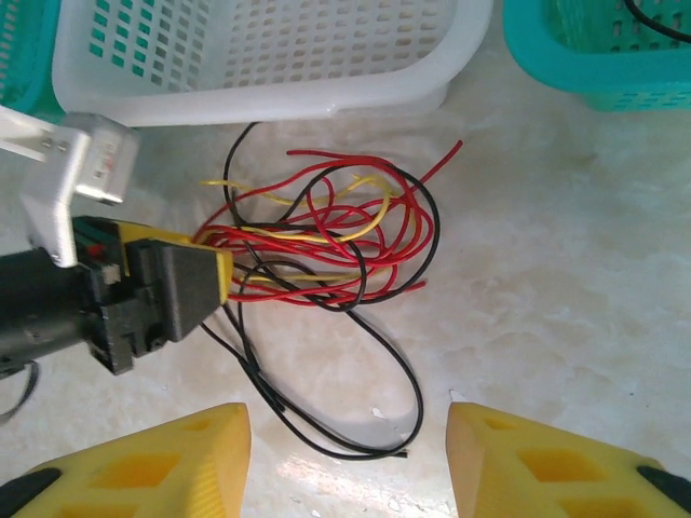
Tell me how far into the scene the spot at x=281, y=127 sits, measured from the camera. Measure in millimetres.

About 320mm

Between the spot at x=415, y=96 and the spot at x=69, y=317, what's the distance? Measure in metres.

About 0.198m

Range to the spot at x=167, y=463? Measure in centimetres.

About 7.0cm

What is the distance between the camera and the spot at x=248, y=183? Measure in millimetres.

About 326mm

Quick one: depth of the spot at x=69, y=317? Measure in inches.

About 8.4in

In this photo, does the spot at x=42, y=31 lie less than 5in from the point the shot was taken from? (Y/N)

N

